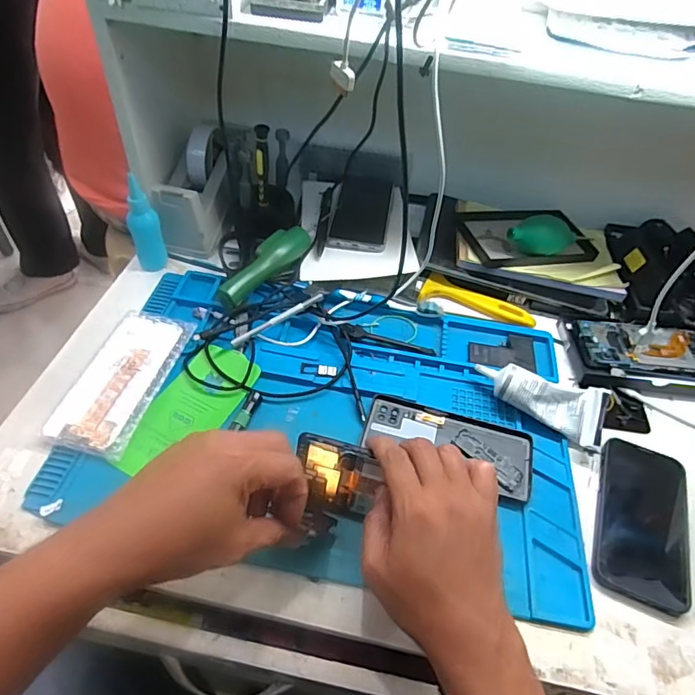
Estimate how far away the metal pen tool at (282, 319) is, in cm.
54.3
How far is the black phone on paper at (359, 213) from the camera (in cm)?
66.3
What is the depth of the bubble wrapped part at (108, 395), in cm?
50.4
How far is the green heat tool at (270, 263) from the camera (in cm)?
58.7
